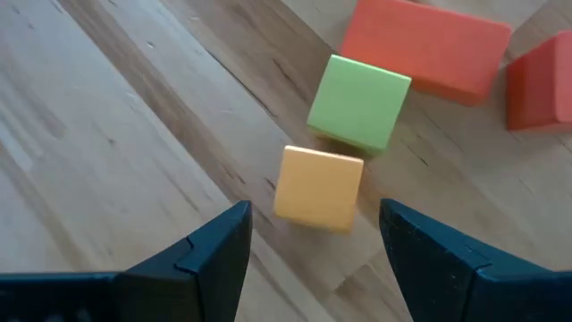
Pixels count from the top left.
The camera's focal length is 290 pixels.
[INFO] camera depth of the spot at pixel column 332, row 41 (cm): 13.9
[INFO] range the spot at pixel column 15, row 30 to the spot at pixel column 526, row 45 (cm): 28.1
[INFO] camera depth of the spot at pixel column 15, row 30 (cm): 18.0
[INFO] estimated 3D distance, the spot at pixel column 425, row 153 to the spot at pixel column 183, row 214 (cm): 12.5
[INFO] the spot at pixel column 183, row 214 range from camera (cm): 15.5
